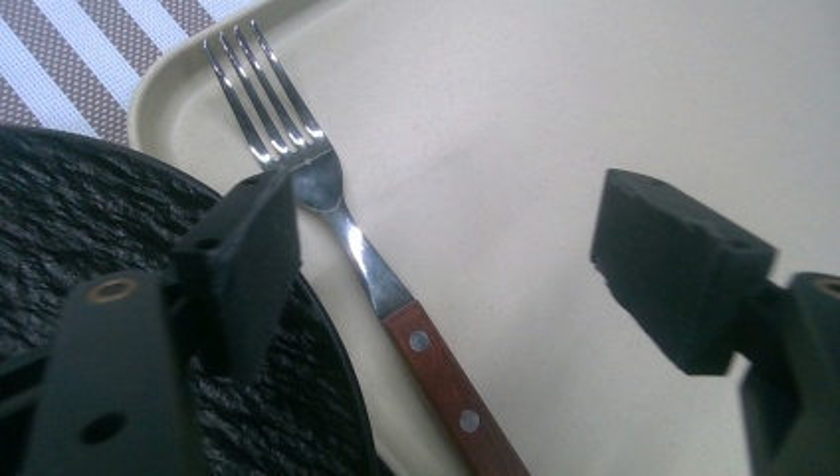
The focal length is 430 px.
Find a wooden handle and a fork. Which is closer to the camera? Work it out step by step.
Wooden handle: pixel (452, 397), depth: about 12.7 cm
Fork: pixel (304, 155), depth: about 15.0 cm
Compare the depths: 12.7 < 15.0
Closer to the camera: wooden handle
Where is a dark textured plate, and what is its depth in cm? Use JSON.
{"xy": [100, 205], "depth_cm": 12.2}
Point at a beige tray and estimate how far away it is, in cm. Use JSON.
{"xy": [482, 100], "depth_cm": 16.8}
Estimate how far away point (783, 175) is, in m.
0.184
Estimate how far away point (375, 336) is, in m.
0.137
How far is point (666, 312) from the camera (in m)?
0.086
